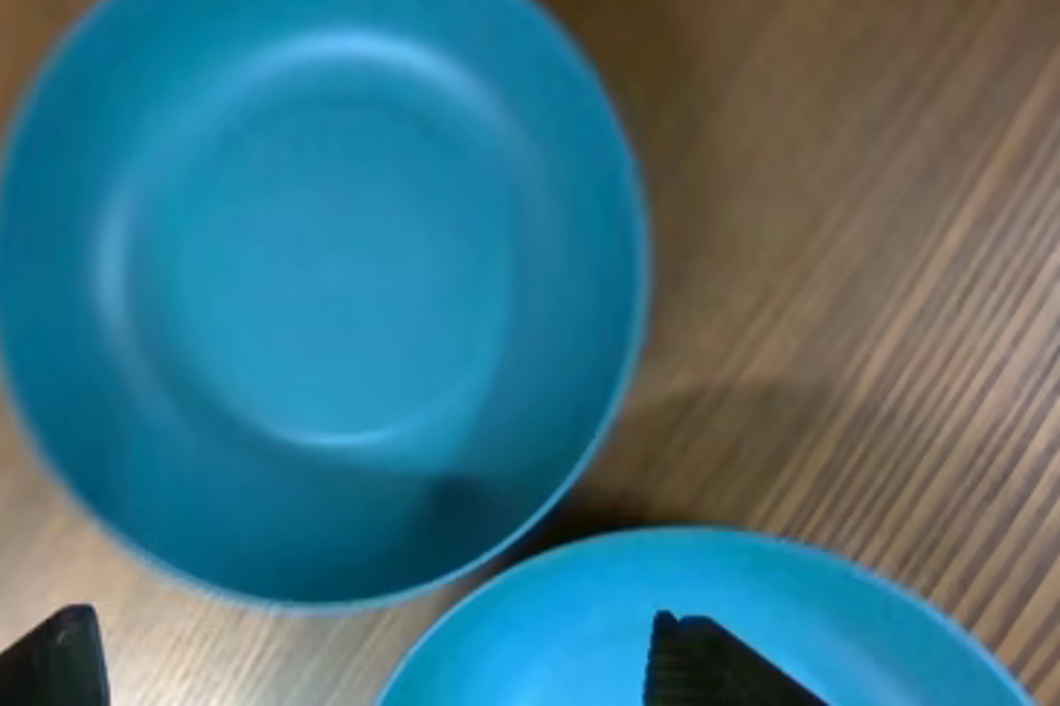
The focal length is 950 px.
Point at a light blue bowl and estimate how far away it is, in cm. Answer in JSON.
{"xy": [315, 239], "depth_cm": 31.7}
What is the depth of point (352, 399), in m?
0.316
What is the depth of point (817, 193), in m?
0.285
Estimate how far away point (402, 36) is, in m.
0.303
